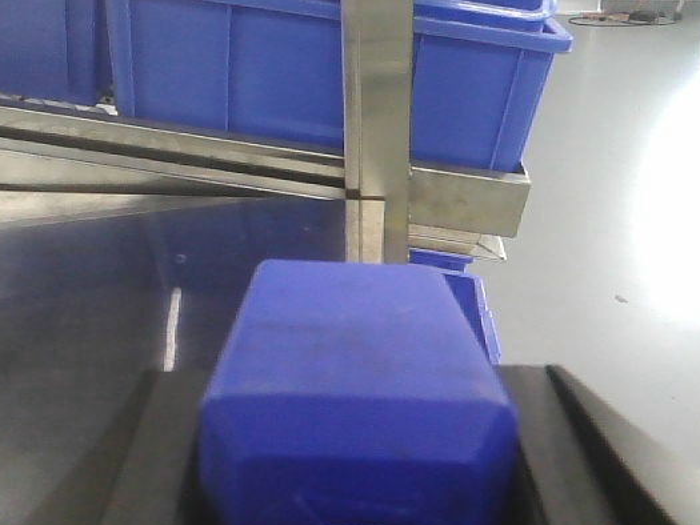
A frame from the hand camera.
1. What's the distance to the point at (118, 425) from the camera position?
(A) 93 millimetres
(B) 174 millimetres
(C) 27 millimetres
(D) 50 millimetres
(A) 93 millimetres
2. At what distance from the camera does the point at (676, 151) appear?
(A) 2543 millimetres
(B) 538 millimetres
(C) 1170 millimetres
(A) 2543 millimetres
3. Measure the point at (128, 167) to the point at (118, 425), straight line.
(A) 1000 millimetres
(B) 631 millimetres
(B) 631 millimetres
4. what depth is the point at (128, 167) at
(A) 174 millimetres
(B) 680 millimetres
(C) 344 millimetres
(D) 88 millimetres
(B) 680 millimetres
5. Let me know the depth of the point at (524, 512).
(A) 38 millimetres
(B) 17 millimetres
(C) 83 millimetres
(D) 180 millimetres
(C) 83 millimetres
